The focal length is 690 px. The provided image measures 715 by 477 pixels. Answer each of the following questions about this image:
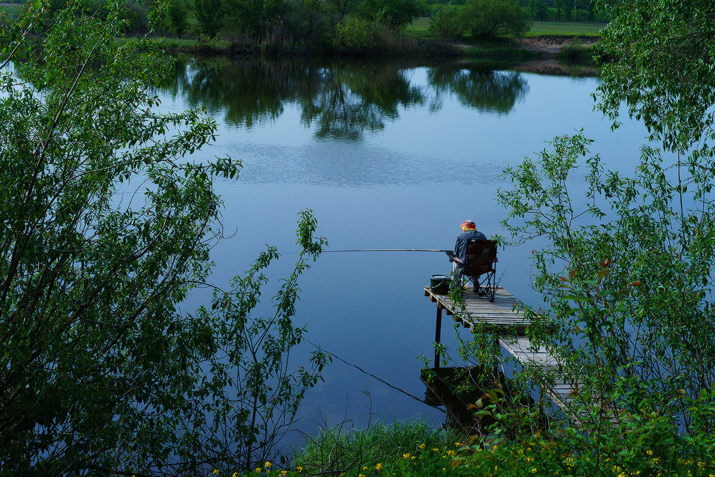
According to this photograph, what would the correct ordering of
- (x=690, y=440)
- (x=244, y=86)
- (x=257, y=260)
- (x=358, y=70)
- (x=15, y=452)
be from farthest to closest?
(x=358, y=70), (x=244, y=86), (x=257, y=260), (x=15, y=452), (x=690, y=440)

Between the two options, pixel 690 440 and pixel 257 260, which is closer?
pixel 690 440

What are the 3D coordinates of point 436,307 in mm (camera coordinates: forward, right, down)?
(12008, 1384, 1217)

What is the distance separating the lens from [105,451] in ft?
18.5

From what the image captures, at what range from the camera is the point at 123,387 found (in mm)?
5773

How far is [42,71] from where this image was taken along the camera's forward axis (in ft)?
19.0

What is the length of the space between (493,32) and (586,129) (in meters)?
37.2

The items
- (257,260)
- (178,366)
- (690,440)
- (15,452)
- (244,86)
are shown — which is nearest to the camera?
(690,440)

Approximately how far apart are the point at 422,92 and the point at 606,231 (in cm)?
3164

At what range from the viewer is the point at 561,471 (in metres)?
3.70

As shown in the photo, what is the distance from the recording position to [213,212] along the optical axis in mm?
6117

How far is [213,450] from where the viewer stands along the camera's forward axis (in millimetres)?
6633

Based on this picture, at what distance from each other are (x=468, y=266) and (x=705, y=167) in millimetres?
3796

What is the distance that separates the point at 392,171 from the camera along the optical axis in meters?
21.1

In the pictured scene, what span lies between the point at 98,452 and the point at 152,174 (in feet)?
7.45

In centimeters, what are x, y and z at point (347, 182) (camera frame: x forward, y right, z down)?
(1956, -28, -159)

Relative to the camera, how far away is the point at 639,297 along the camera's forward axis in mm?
6309

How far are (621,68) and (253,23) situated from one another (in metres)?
47.6

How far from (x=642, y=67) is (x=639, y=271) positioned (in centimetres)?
259

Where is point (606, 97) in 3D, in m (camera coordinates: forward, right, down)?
(8.41, 3.06, -1.73)

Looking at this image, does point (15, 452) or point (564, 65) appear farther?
point (564, 65)

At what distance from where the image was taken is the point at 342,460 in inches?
242

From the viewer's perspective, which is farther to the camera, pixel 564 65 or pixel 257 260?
pixel 564 65
